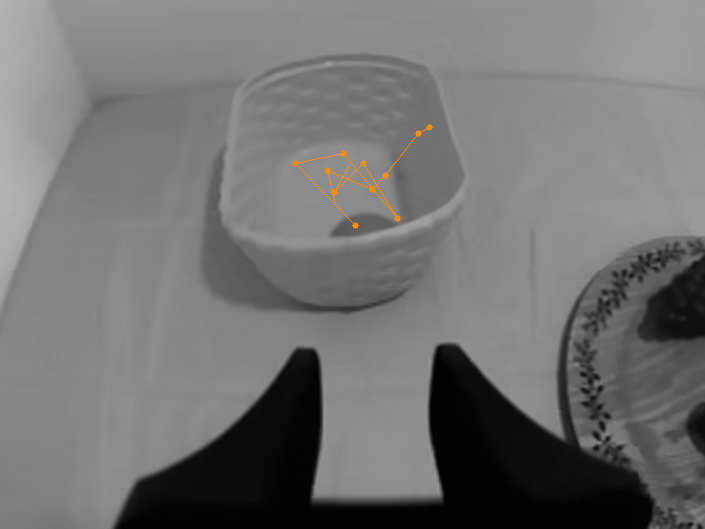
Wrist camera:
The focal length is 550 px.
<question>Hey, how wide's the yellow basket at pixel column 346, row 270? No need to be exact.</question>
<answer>roughly 8 inches</answer>
